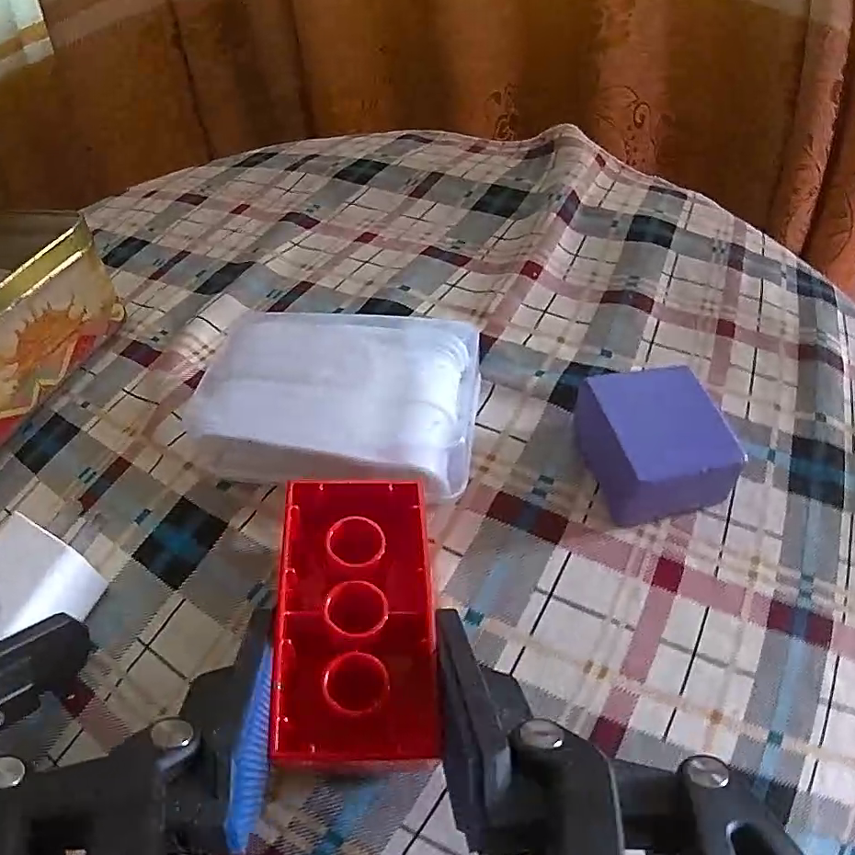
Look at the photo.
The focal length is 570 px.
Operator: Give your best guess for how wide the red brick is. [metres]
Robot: 0.032
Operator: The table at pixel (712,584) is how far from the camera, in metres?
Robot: 0.122
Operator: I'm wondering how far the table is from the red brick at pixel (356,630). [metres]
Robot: 0.092
